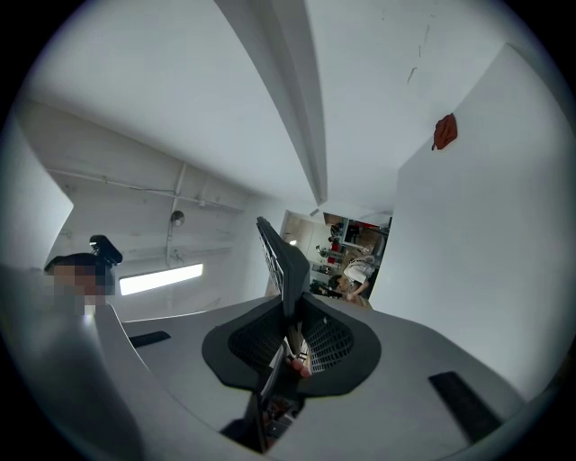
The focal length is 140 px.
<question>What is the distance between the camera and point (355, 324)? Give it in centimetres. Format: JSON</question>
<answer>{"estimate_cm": 6.1}</answer>
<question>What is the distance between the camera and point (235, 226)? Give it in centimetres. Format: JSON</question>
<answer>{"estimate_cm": 278.6}</answer>
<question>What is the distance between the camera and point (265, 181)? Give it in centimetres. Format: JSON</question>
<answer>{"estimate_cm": 160.4}</answer>
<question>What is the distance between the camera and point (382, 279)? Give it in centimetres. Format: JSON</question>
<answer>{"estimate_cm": 74.0}</answer>
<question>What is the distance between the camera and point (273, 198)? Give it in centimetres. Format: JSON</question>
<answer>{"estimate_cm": 264.5}</answer>
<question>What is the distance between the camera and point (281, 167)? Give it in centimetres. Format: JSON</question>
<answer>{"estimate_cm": 107.4}</answer>
